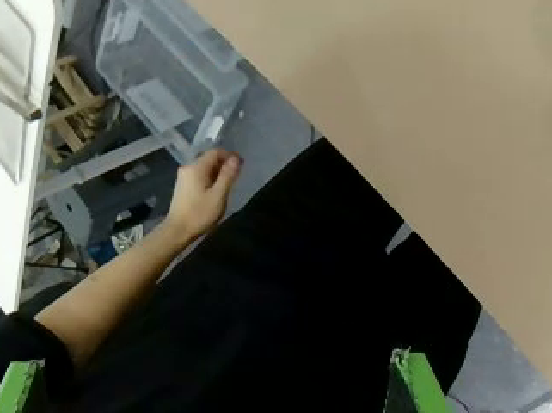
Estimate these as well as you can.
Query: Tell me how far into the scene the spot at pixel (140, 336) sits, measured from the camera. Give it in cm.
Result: 58.4 cm
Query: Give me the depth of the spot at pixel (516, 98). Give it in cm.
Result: 44.3 cm
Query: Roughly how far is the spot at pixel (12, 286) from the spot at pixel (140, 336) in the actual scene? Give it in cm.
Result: 101.2 cm
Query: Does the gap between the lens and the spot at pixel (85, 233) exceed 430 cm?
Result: no
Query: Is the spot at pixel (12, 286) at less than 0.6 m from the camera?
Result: no
